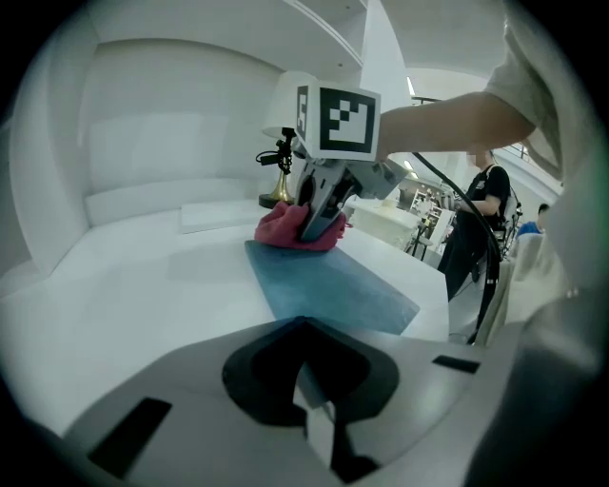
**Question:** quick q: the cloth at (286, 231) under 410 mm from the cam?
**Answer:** yes

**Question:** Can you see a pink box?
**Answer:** no

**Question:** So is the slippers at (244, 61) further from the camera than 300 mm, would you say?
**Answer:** I can't tell, because I don't see any slippers.

